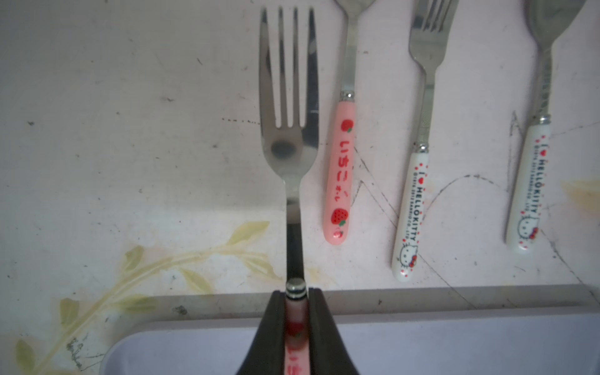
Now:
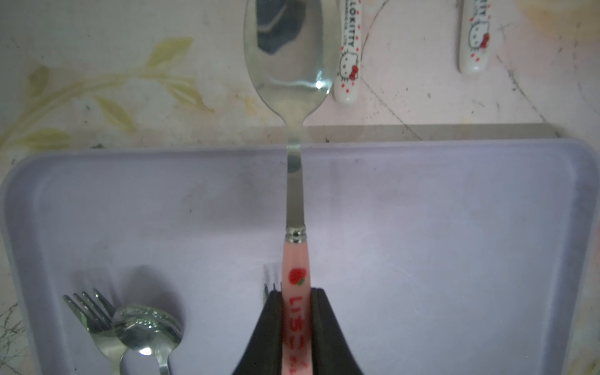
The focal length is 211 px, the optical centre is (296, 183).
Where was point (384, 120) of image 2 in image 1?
[433, 284]
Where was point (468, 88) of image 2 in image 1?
[512, 257]
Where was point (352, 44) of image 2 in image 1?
[413, 238]
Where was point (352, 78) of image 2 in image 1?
[411, 265]
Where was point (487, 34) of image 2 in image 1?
[536, 227]
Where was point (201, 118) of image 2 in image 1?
[271, 285]
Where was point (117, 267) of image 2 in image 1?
out of view
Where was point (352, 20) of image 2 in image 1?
[416, 219]
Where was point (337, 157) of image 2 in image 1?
[389, 316]
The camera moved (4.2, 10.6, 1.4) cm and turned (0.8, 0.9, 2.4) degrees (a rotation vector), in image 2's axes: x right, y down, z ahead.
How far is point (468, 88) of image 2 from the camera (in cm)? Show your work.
Match in image 1: (512, 257)
Lens distortion: small, but non-square pixels can throw off triangulation
Depth by eye ≈ 14.2 cm
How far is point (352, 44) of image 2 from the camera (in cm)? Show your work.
Match in image 1: (413, 238)
Lens distortion: small, but non-square pixels can throw off triangulation
Depth by eye ≈ 12.1 cm
